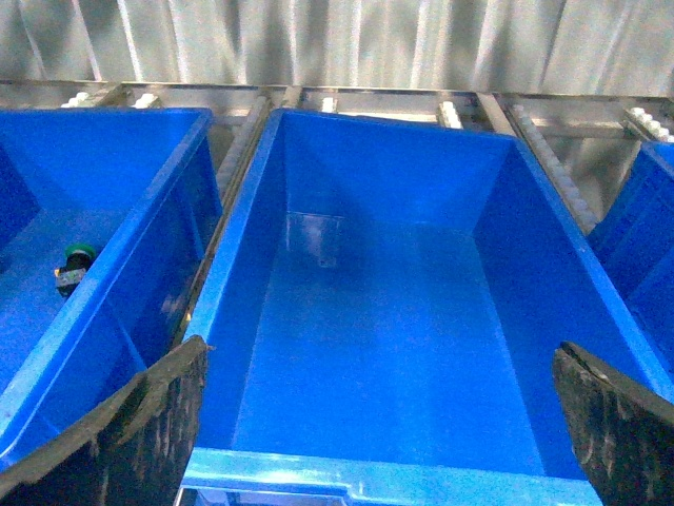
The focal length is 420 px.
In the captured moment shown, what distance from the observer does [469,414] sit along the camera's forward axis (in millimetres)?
438

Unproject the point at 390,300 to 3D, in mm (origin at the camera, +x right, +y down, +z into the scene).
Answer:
(71, 56, 560)

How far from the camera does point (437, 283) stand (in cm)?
59.2

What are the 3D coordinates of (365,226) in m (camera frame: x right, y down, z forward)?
(0.047, -0.053, 0.680)

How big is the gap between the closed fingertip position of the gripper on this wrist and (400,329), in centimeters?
43.3

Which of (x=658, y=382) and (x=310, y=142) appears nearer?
(x=658, y=382)

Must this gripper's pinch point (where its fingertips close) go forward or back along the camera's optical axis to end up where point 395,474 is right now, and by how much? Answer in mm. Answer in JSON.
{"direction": "forward", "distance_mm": 118}

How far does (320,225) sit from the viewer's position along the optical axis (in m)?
0.675

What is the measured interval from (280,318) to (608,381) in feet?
1.484

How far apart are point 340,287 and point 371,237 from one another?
4.89 inches

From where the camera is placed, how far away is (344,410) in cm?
42.9

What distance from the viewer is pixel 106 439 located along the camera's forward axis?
2.65 inches

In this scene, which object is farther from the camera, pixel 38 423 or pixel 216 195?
pixel 216 195

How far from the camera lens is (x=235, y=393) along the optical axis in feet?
1.355

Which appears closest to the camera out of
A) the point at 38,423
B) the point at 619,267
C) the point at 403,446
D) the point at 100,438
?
the point at 100,438

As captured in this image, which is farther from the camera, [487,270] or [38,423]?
[487,270]

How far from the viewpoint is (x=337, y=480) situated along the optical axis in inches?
8.46

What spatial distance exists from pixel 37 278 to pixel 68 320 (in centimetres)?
33.8

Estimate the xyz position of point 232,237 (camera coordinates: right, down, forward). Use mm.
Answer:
(-98, -20, 395)

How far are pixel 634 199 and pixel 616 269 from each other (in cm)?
9.5

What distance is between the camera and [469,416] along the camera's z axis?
17.17 inches

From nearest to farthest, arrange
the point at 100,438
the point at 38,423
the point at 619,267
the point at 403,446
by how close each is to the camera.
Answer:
the point at 100,438 < the point at 38,423 < the point at 403,446 < the point at 619,267

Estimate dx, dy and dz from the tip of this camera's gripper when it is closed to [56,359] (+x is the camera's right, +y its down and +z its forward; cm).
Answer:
(-19.0, 4.4, 16.7)

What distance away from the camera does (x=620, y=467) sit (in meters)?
0.079

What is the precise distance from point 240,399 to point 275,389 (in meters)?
0.036

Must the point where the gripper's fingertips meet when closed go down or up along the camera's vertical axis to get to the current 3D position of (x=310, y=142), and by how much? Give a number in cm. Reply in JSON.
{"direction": "up", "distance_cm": 19.2}

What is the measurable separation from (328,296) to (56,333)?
1.080 feet
